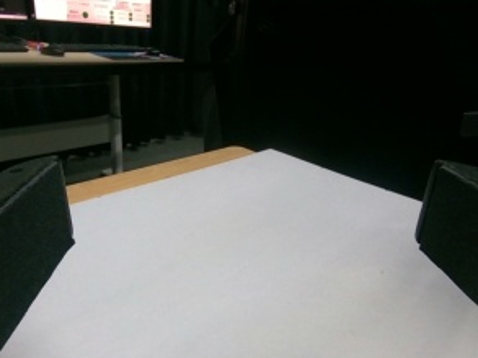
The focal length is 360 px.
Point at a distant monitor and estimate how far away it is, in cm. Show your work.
Location: (93, 5)
Endpoints: (35, 8), (150, 8)
Size in the image = 150 - 35 = 115 px
Real size ≈ 54.2 cm
Depth = focal length * real size / size in the image = 360 * 54.2 / 115 = 169.7 cm
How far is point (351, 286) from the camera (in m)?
0.37
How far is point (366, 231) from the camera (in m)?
0.48
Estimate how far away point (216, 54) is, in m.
1.63
